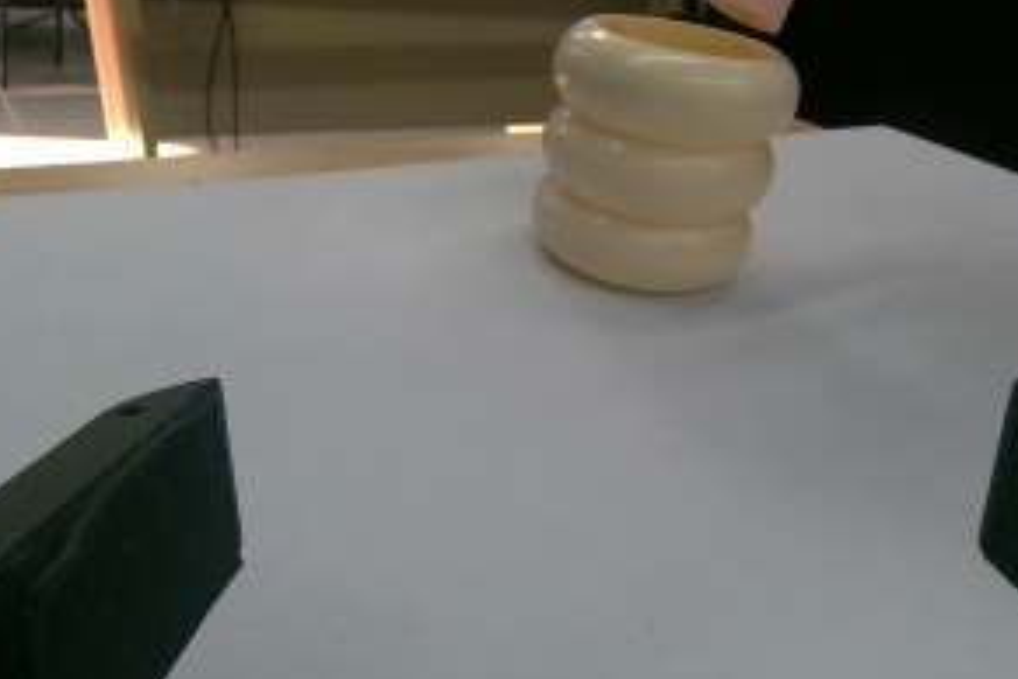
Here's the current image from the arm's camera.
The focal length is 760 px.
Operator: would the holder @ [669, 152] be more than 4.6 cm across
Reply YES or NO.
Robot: YES
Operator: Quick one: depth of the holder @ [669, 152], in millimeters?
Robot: Depth: 297 mm.
